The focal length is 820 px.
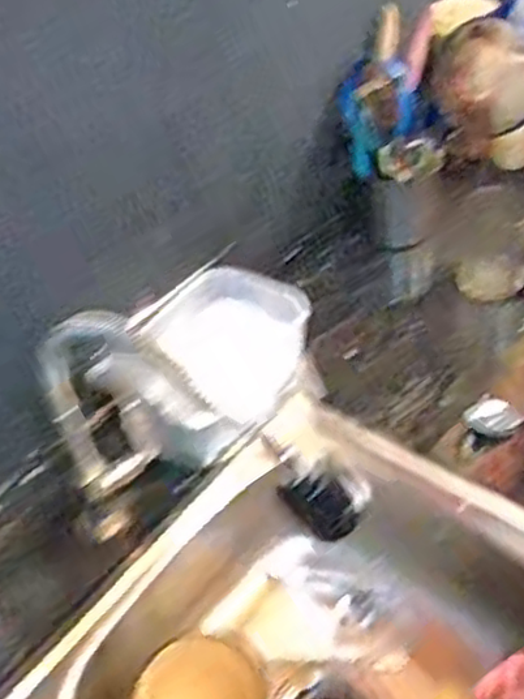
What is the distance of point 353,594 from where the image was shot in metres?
0.860

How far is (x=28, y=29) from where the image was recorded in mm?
882

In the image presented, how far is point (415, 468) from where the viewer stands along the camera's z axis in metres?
0.804

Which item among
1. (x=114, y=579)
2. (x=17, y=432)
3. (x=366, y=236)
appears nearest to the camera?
(x=114, y=579)

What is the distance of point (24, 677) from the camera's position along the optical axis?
690 mm

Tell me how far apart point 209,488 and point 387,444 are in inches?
7.09

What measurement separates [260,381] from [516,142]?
525mm

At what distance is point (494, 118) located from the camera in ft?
3.632

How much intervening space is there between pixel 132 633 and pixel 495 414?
423 millimetres

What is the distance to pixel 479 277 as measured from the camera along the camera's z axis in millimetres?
1019

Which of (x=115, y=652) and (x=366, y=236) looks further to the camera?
(x=366, y=236)

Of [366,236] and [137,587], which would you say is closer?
[137,587]

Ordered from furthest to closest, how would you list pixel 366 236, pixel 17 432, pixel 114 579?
pixel 366 236 > pixel 17 432 > pixel 114 579

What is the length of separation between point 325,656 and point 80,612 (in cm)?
23.3

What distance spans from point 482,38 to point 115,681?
2.467 ft

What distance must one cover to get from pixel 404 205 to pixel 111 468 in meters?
0.539

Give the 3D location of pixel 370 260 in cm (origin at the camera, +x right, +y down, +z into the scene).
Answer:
(14.0, -11.6, 104.7)

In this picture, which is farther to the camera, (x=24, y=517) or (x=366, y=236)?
(x=366, y=236)

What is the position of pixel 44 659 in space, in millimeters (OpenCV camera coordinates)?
(-178, 255, 698)

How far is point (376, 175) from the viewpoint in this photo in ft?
3.372

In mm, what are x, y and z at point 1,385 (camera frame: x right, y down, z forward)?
(-260, 35, 838)

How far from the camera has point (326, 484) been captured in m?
0.542

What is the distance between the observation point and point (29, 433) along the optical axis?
837 mm
